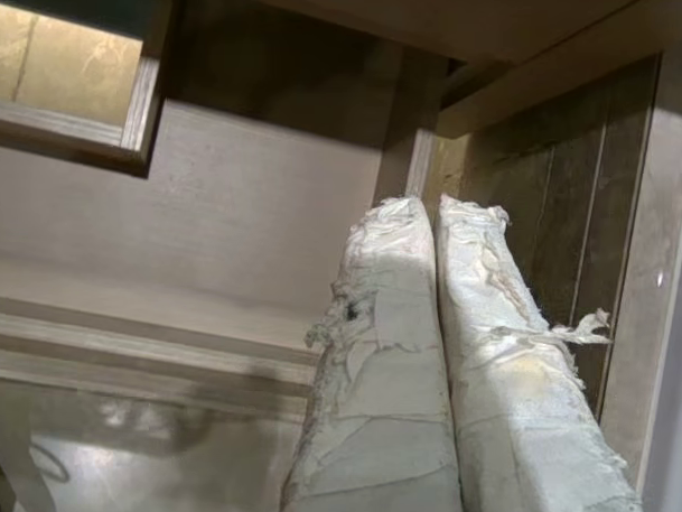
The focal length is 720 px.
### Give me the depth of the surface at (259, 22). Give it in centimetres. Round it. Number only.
74

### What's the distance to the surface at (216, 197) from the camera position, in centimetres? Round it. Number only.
73

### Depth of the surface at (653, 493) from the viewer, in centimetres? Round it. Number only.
49

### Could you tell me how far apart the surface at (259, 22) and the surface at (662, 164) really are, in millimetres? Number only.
425

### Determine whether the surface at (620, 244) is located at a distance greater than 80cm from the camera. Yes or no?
No.

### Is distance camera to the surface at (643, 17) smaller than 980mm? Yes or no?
Yes.

